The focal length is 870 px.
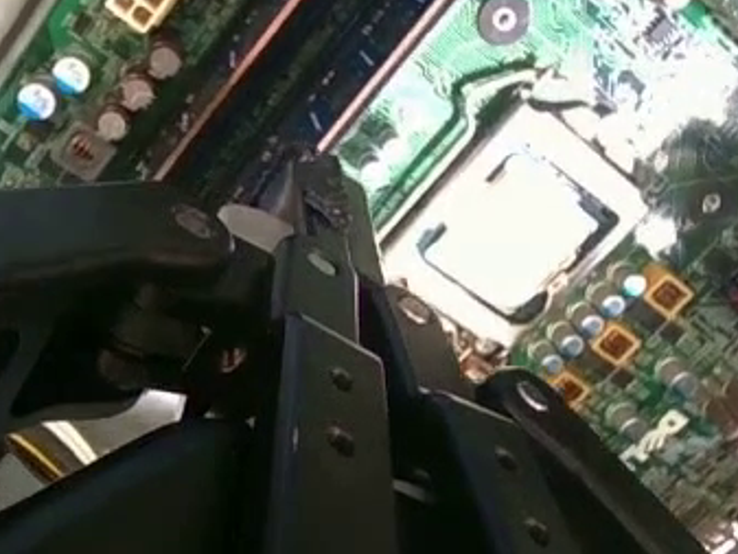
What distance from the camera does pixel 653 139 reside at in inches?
8.51

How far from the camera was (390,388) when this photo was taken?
11.1cm

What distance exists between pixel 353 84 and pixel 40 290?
0.316 ft

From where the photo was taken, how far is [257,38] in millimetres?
160

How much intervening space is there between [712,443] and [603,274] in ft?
0.248

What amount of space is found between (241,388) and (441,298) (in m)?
0.126

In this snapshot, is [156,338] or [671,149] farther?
[671,149]

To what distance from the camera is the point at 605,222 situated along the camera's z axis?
220 mm

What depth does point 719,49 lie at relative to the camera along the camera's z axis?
0.208 m

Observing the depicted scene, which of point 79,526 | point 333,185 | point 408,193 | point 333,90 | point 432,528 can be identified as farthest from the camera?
point 408,193

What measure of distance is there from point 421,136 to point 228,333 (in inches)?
4.28

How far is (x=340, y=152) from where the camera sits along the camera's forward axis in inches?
8.02

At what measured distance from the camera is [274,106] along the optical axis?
0.626 feet

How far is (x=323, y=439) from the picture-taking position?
8.2 centimetres

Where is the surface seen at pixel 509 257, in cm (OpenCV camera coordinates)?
(3.4, -0.5, 22.0)

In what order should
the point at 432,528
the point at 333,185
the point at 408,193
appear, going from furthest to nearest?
1. the point at 408,193
2. the point at 333,185
3. the point at 432,528

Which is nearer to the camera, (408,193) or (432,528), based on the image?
(432,528)

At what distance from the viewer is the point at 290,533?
68mm

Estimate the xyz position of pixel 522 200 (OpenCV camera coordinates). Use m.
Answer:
(0.037, -0.019, 0.213)

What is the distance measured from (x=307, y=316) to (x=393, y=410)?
0.016 meters

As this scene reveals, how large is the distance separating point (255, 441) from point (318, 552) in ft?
0.058

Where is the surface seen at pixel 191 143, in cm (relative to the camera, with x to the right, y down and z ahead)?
(-3.6, -2.7, 17.2)

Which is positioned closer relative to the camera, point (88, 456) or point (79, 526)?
point (79, 526)
